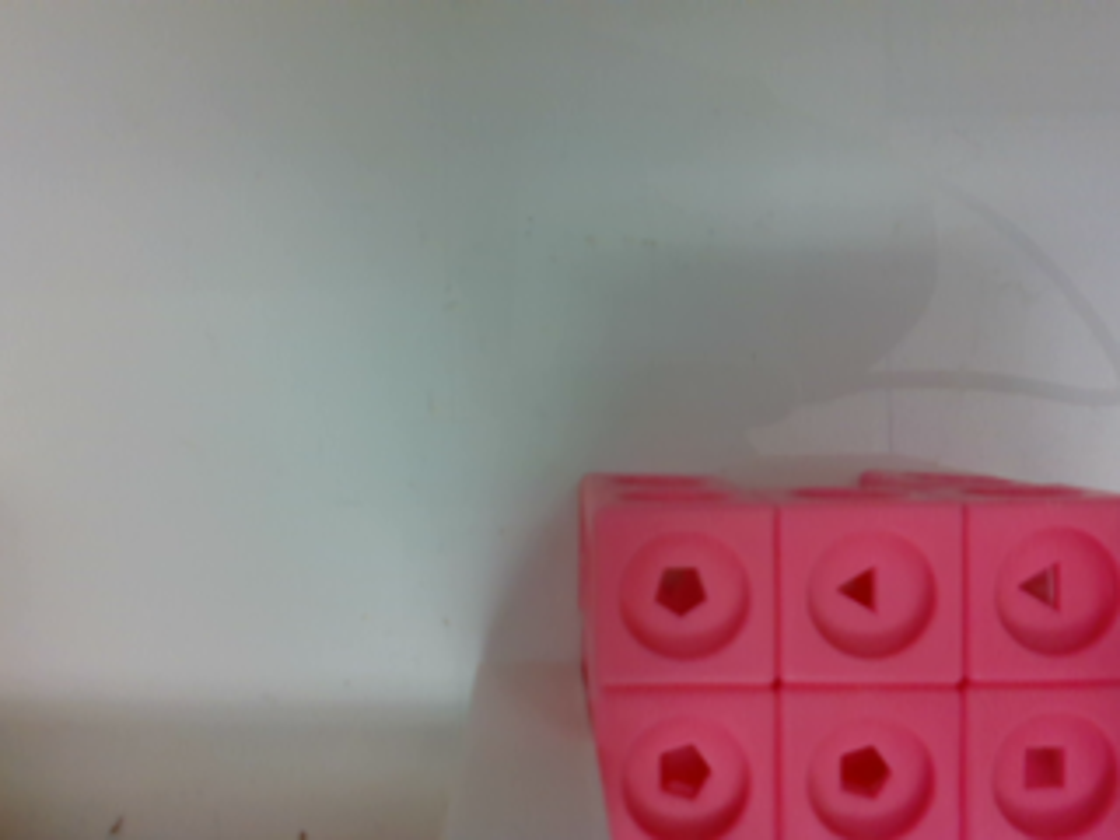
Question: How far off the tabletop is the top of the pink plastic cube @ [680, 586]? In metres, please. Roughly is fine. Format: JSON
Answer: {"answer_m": 0.04}

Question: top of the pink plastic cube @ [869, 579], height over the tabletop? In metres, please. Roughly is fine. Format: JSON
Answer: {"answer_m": 0.04}

